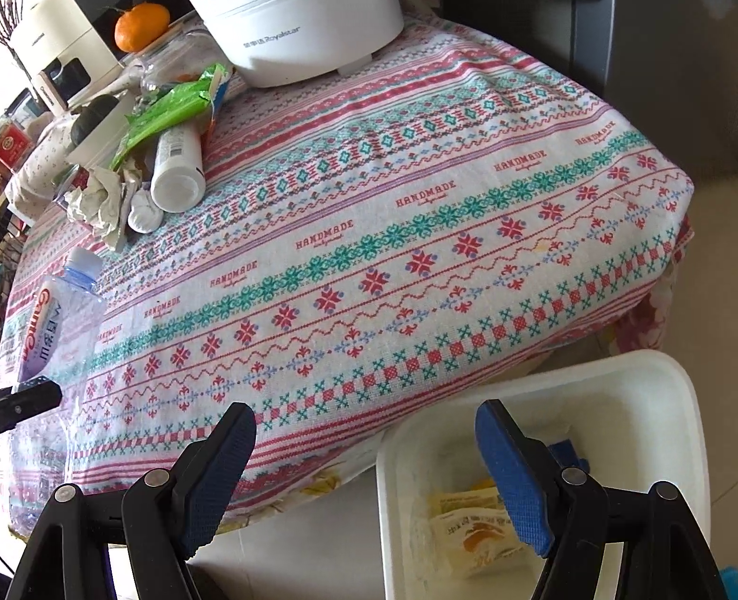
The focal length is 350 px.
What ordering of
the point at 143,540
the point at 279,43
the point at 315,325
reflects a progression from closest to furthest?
1. the point at 143,540
2. the point at 315,325
3. the point at 279,43

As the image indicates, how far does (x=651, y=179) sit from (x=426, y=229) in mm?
155

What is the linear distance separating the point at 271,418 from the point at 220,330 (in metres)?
0.07

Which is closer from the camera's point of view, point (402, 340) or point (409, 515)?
point (402, 340)

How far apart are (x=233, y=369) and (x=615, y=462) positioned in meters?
0.35

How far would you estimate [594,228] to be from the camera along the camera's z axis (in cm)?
16.4

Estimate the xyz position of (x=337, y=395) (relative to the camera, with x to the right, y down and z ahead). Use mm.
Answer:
(-16, 48, 174)

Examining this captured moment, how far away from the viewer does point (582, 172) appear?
0.19m

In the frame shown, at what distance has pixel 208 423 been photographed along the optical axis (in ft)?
0.63

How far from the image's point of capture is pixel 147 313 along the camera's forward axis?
24.8 centimetres

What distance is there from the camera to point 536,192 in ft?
0.65

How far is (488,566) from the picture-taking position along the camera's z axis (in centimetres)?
31.3

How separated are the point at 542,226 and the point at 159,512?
0.21 m

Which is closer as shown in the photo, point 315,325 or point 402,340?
point 402,340

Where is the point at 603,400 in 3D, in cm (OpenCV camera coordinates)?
(20.5, 8.6, 25.1)

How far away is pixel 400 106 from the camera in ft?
0.90

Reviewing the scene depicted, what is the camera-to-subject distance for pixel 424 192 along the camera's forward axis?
0.22 metres

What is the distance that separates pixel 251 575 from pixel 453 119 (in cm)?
64.2

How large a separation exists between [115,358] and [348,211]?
0.736 feet

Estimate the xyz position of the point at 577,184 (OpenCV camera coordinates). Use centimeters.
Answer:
(13.4, -7.5, 19.1)

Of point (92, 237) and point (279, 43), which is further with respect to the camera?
point (92, 237)

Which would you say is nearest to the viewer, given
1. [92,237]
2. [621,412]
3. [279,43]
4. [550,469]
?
[550,469]

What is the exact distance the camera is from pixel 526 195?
20.0cm
